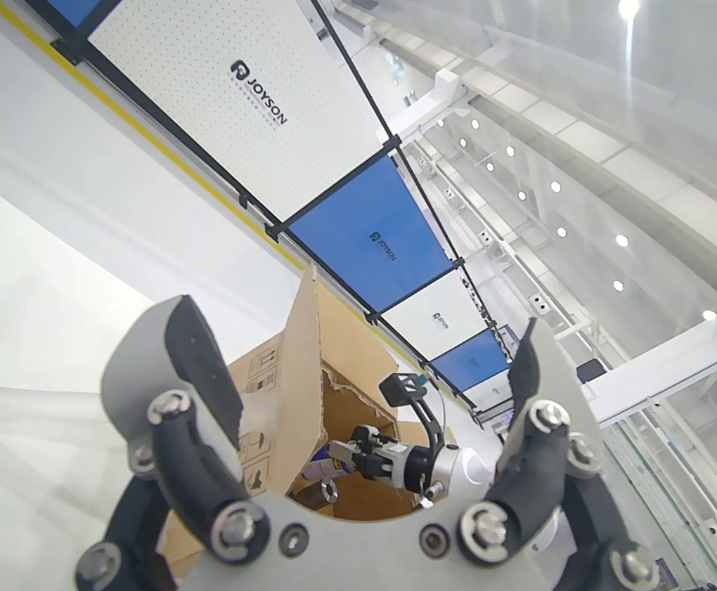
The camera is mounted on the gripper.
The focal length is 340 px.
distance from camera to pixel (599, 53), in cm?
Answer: 457.8 centimetres
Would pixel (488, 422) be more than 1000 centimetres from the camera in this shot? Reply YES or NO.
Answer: NO
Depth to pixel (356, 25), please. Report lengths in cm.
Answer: 706.7 centimetres
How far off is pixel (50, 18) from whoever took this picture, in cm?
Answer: 149.4 centimetres
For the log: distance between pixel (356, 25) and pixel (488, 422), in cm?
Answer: 830.0 centimetres
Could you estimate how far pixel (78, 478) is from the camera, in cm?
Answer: 30.1 centimetres
